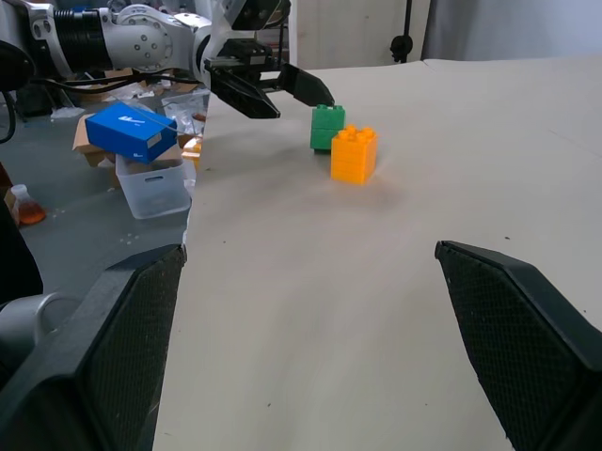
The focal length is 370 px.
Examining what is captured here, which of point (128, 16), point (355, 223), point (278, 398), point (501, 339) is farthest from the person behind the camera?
point (128, 16)

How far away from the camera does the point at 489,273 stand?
0.255ft

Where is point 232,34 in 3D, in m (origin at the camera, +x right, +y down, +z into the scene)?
(-0.058, -0.182, 0.352)

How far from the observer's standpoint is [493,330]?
7.6cm

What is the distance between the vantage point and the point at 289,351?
7.44 inches

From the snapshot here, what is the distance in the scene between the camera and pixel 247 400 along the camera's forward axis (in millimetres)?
168

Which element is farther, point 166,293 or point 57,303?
point 57,303

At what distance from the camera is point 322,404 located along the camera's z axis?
0.544 ft

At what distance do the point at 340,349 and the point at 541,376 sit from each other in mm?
134

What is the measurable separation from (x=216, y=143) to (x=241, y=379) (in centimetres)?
28.9

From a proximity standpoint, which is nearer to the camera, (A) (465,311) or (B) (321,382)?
(A) (465,311)

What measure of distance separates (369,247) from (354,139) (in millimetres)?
109

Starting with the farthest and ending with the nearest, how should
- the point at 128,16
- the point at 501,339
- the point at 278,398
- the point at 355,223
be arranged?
1. the point at 128,16
2. the point at 355,223
3. the point at 278,398
4. the point at 501,339

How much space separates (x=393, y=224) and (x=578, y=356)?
8.97 inches

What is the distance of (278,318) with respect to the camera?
207 mm

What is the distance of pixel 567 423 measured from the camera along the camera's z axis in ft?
0.191

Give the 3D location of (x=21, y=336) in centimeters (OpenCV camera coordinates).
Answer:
(-25.2, 10.5, 34.0)

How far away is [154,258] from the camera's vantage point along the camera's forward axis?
0.083 metres

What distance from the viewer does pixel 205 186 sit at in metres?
0.333

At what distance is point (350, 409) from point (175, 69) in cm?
38.9

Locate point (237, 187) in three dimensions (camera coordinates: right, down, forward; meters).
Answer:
(-0.050, -0.033, 0.332)

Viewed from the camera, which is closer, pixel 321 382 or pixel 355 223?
pixel 321 382

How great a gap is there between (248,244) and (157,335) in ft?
0.608
